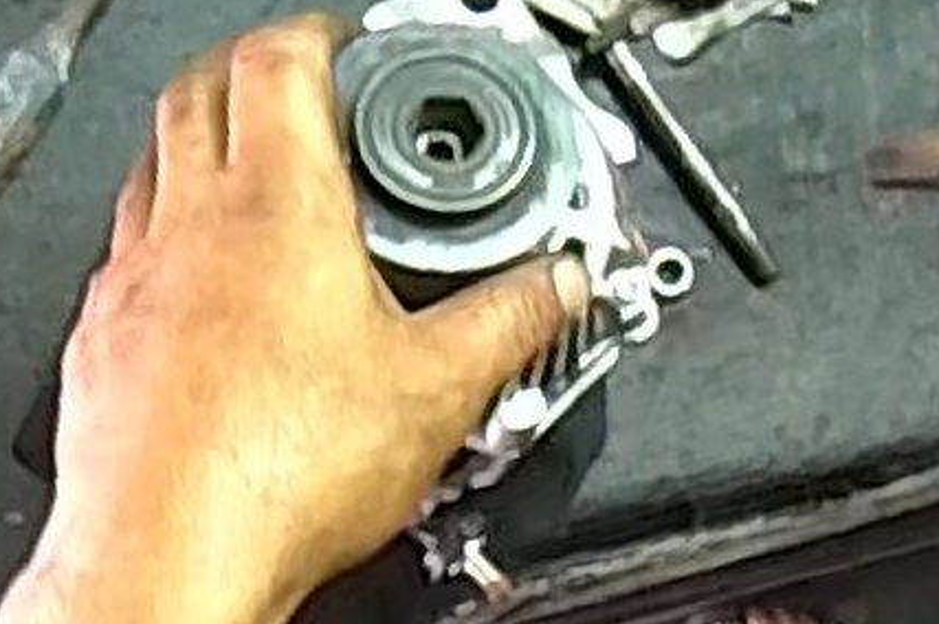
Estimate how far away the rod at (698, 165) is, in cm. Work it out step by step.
Opposite edges: (604, 45), (771, 287)
True span: about 10.1 cm
Span in pixels = sqrt((771 - 604)^2 + (287 - 45)^2) = 294 px
Focal length: about 1670 px
Depth = focal length * true span / span in pixels = 1670 * 10.1 / 294 = 57.4 cm
